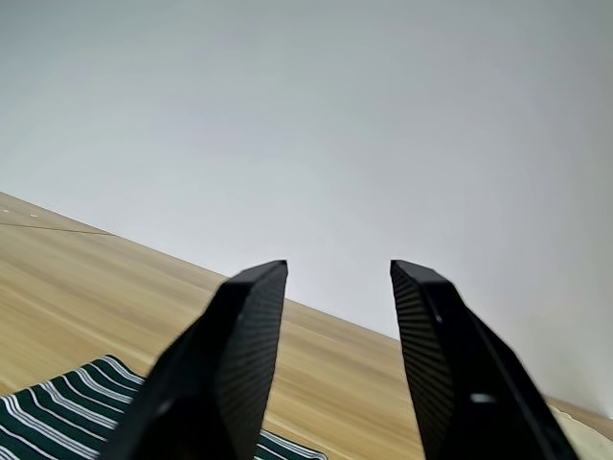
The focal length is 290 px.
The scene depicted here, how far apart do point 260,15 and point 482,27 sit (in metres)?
0.438

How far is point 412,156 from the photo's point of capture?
0.612 meters

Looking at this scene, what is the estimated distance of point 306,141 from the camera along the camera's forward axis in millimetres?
645

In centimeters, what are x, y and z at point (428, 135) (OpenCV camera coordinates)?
(24.0, -22.4, 59.8)

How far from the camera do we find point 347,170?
64.0 cm

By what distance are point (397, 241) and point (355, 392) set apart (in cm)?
33.3

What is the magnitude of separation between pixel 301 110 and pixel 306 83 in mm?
54

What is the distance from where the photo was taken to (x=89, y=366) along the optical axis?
1.065ft

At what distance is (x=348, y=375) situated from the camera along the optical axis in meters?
0.478

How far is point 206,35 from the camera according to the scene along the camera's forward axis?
645 millimetres

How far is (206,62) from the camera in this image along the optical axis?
2.152ft

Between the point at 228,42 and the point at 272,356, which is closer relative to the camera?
the point at 272,356

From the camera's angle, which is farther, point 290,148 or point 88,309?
point 290,148

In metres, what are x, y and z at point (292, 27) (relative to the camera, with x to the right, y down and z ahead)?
(-0.040, -0.451, 0.604)

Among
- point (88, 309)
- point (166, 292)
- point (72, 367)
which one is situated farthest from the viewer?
point (166, 292)

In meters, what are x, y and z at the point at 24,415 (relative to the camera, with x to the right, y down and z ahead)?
(-0.251, 0.149, 0.247)

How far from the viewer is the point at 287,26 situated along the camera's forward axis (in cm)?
60.6

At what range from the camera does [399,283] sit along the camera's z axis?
0.089 m

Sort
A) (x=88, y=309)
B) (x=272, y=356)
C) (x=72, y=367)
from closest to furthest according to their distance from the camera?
(x=272, y=356) → (x=72, y=367) → (x=88, y=309)

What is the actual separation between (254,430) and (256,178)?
646 millimetres

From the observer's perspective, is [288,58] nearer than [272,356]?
No

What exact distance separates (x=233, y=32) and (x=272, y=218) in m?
0.412

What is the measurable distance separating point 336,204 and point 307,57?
31.0 centimetres
